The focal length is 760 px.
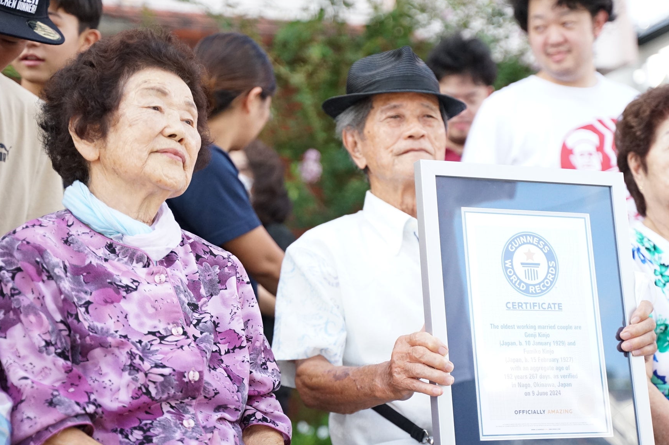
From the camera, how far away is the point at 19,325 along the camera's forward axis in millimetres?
2045

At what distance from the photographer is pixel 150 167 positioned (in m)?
2.41

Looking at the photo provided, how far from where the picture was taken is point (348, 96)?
11.0 ft

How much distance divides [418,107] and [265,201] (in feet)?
5.76

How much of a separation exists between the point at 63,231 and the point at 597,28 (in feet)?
11.4

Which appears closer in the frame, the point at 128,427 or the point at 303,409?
the point at 128,427

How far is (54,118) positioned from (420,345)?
145 centimetres

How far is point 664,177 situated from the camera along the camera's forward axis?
10.8 ft

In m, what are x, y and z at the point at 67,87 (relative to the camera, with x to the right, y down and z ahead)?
(-0.89, -0.45, 2.56)

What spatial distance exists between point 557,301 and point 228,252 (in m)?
1.14

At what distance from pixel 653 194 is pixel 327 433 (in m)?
3.14

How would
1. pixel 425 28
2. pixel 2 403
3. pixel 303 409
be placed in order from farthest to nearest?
pixel 425 28
pixel 303 409
pixel 2 403

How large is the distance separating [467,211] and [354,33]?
541 centimetres

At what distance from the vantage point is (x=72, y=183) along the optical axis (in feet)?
8.57

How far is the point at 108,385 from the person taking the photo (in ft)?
6.88

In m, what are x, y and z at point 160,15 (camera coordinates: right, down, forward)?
(-1.73, -2.07, 7.67)

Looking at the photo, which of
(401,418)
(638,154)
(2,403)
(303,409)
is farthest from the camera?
(303,409)

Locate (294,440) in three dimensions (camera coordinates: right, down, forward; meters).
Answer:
(-0.29, 1.56, 5.48)

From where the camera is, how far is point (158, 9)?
7756mm

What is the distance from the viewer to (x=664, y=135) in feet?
11.0

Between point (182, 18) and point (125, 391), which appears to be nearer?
point (125, 391)

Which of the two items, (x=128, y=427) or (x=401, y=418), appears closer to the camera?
(x=128, y=427)

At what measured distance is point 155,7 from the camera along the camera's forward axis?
25.4ft
